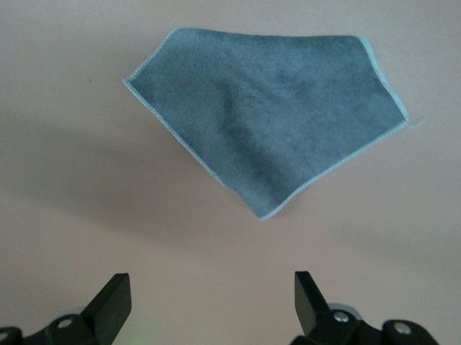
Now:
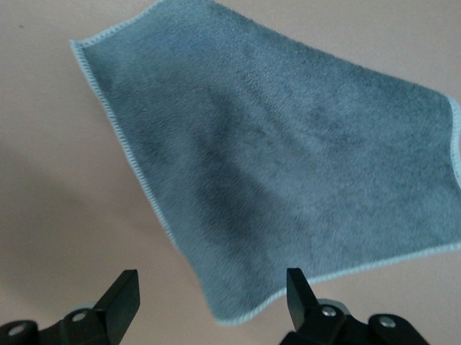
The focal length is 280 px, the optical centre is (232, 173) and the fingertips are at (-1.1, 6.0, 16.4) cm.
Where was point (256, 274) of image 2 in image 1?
[276, 184]
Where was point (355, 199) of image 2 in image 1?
[324, 119]
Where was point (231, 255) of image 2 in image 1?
[257, 177]
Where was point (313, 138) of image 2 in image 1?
[283, 90]
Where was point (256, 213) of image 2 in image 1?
[265, 148]
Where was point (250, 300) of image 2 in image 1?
[276, 199]
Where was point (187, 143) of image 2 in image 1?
[210, 118]
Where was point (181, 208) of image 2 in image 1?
[219, 159]
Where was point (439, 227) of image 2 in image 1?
[383, 120]
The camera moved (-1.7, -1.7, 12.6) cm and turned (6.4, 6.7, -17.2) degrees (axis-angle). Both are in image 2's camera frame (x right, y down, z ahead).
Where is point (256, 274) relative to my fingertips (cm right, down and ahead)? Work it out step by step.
Same point in image 1: (276, 184)
Lens distortion: small
With the camera's turn undone = (276, 184) rotated by (-6.4, -6.7, 17.2) degrees = (234, 223)
Shift in y = 223 - 274 = -51 px
Pixels from centre = 223 - 173 = 50 px
Depth = (focal length × move down - pixels from centre × move ahead) / shift = (280 × (-1.7) - 50 × 12.6) / (-51) = (-476 - 630) / (-51) = -1106 / (-51) = 21.7 cm
Right of the camera = (x - centre x) × depth / focal length = (256 - 232) × 21.7 / 280 = 1.9 cm
Down from the camera = (y - centre y) × depth / focal length = (274 - 173) × 21.7 / 280 = 7.8 cm
From the fingertips = (right, down, depth) - fingertips = (1.9, 7.8, 21.7) - (-1.1, 6.0, 16.4) = (3.0, 1.8, 5.3) cm
Would the fingertips close on that exact spot? no
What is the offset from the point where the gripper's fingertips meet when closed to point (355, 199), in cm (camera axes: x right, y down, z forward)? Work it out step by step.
Same point in image 1: (324, 119)
Lens distortion: small
With the camera's turn undone = (324, 119) rotated by (-6.4, -6.7, 17.2) degrees = (295, 175)
Shift in x = 295 - 355 = -60 px
Pixels from centre = 295 - 232 = 63 px
Depth = (focal length × move right - pixels from centre × move ahead) / shift = (280 × (-1.7) - 63 × 12.6) / (-60) = (-476 - 793.8) / (-60) = -1269.8 / (-60) = 21.2 cm
Right of the camera = (x - centre x) × depth / focal length = (355 - 232) × 21.2 / 280 = 9.3 cm
Down from the camera = (y - centre y) × depth / focal length = (199 - 173) × 21.2 / 280 = 2.0 cm
From the fingertips = (right, down, depth) - fingertips = (9.3, 2.0, 21.2) - (-1.1, 6.0, 16.4) = (10.4, -4.0, 4.8) cm
Would the fingertips close on that exact spot? no
